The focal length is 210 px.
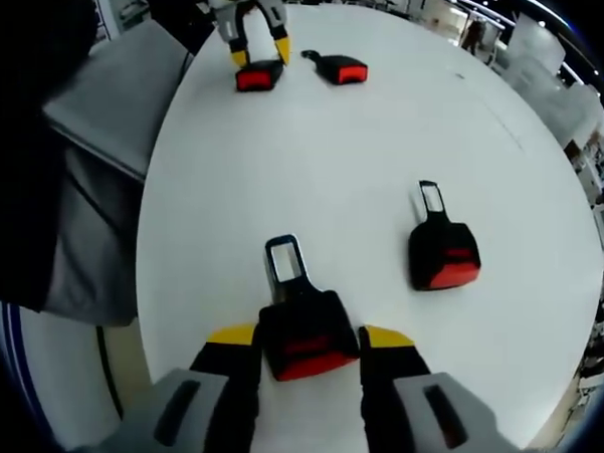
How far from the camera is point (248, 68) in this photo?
21.7 cm

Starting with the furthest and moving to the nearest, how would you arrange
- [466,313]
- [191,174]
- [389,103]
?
[389,103], [191,174], [466,313]

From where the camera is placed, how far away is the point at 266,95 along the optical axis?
230mm

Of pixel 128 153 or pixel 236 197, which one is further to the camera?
pixel 128 153

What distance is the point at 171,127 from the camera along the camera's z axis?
0.719 ft

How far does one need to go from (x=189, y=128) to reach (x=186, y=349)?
23.5 cm

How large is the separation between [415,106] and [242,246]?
274 millimetres

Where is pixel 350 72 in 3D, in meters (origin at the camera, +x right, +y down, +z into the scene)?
(0.063, -0.202, 0.220)

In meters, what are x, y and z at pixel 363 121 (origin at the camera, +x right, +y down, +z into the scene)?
(0.066, -0.115, 0.205)

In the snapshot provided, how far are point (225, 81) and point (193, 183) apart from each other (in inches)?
8.10

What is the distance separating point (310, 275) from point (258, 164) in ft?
0.350

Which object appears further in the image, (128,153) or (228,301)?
(128,153)

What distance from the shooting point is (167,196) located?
17.1cm

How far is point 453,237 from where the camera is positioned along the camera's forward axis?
114 mm

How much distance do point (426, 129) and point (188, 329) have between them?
12.21 inches

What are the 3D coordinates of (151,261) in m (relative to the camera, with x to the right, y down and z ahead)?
(-0.127, 0.028, 0.145)

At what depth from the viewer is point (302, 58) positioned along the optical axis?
0.288 m

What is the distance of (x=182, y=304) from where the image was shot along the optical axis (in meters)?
0.131

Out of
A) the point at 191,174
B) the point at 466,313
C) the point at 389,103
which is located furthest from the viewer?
the point at 389,103

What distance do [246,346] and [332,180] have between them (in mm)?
137

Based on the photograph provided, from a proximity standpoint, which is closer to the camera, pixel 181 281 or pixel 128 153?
pixel 181 281

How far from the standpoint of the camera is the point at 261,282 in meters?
0.138

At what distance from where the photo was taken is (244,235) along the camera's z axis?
0.501ft
